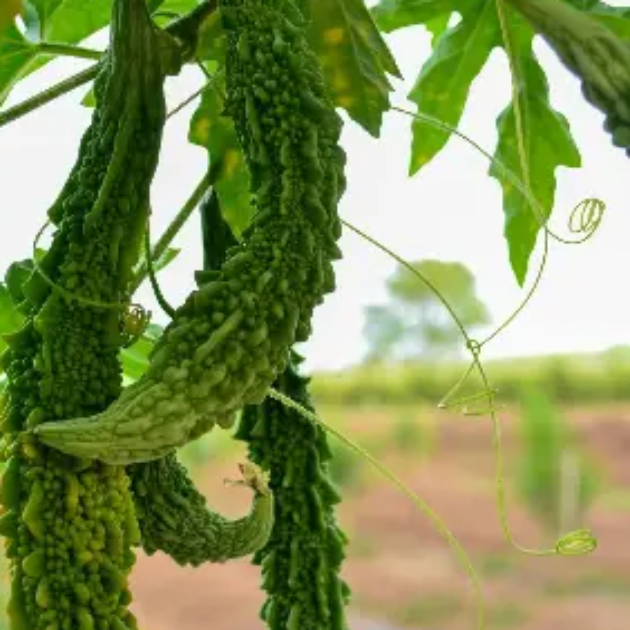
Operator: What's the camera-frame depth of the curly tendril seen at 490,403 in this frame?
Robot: About 64.4 cm
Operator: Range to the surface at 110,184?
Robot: About 51.8 cm
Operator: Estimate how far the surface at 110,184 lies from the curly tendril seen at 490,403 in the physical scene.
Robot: About 17.7 cm
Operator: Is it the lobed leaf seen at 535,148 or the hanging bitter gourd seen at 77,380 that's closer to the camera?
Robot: The hanging bitter gourd
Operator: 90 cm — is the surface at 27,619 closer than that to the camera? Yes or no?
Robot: Yes
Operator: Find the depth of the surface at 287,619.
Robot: About 59.3 cm
